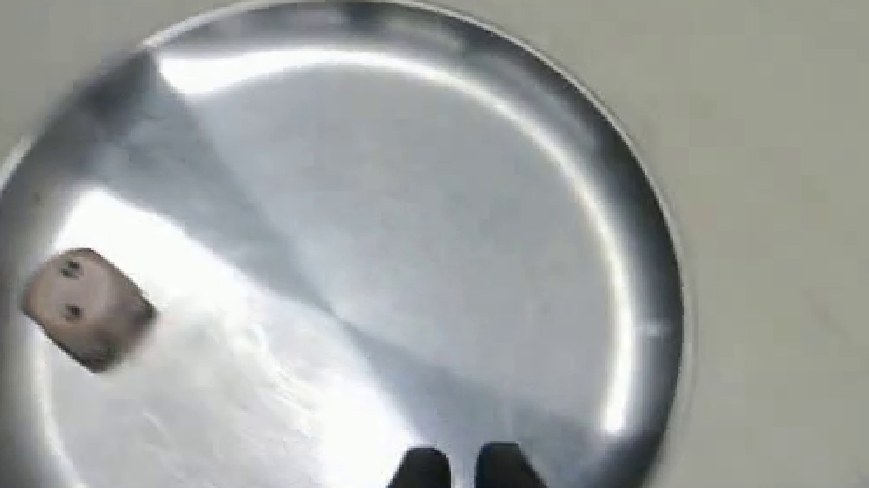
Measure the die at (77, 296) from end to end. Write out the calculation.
Real span ≈ 4.2 cm
Edges: (45, 264), (132, 350)
Span in pixels = √((132 - 45)² + (350 - 264)²) = 122 px
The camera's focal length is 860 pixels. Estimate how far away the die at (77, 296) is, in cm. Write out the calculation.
Distance = focal length · real span / span in pixels = 860 · 4.2 / 122 = 29.6 cm
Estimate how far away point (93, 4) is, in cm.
34.2
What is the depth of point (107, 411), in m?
0.303
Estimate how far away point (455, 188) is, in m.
0.336
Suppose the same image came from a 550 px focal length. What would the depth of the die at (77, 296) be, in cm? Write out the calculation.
Distance = focal length · real span / span in pixels = 550 · 4.2 / 122 = 18.9 cm
